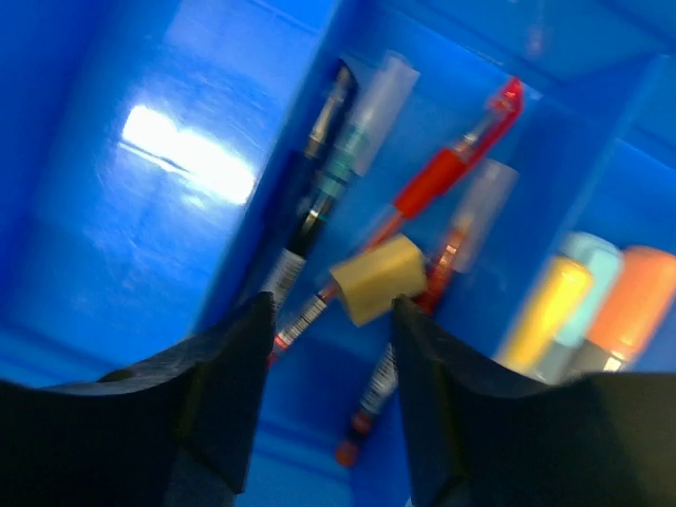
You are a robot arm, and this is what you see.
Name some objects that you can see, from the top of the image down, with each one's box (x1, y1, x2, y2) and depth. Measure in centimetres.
- black pen: [263, 61, 358, 309]; 19.4 cm
- red pen: [336, 162, 517, 467]; 20.0 cm
- teal highlighter: [530, 232, 623, 384]; 19.1 cm
- orange highlighter: [565, 246, 676, 379]; 19.2 cm
- yellow highlighter: [496, 257, 594, 374]; 17.9 cm

